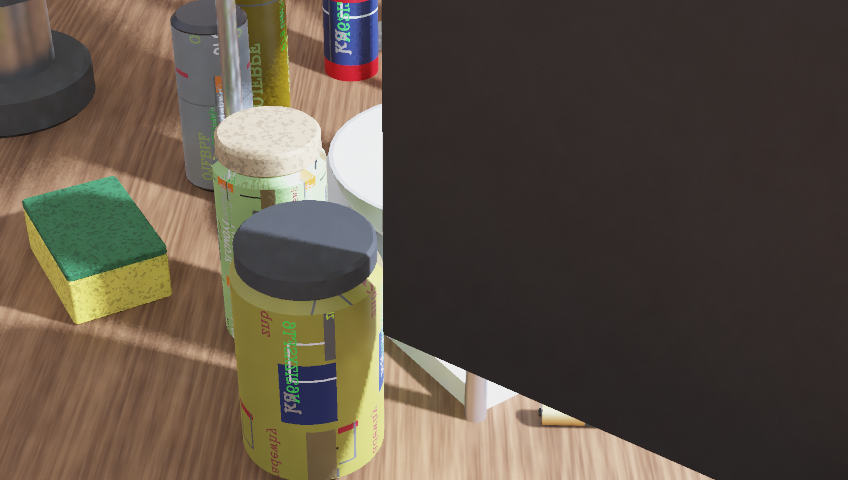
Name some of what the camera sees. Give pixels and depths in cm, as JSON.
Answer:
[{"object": "jar", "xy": [309, 339], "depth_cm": 65.8}]

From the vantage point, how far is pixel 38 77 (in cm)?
104.0

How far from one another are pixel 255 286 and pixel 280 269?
0.02 m

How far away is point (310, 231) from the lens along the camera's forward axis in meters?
0.68

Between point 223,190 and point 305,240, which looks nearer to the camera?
point 305,240

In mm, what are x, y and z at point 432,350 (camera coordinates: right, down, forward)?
(4, 56, 659)

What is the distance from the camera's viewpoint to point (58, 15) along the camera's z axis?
1218 mm

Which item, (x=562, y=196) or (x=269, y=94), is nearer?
(x=562, y=196)

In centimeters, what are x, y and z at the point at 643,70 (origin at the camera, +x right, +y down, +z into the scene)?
(8.6, -6.6, 51.1)

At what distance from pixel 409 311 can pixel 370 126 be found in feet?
0.96

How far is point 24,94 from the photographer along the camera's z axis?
101.6cm

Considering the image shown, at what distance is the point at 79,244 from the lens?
83.8 centimetres

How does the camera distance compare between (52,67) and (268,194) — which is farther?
(52,67)

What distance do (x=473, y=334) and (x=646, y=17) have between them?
19.9 cm

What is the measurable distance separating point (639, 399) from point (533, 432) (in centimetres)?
17.2

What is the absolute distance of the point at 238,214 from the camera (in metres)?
0.75

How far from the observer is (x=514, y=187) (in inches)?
22.72

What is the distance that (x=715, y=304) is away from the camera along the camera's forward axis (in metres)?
0.54
